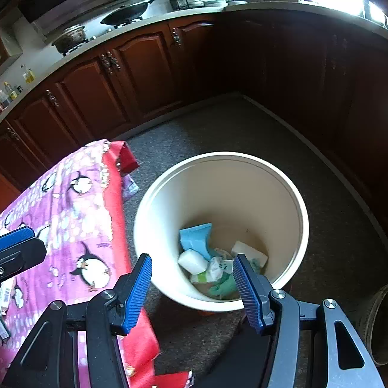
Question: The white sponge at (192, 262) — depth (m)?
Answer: 0.424 m from the camera.

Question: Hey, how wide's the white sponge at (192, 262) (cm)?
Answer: Around 7.1 cm, I'd say.

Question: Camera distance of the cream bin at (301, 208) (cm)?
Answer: The camera is 24.0 cm from the cream bin at (301, 208).

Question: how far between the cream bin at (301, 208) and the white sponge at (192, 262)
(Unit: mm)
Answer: ~273 mm

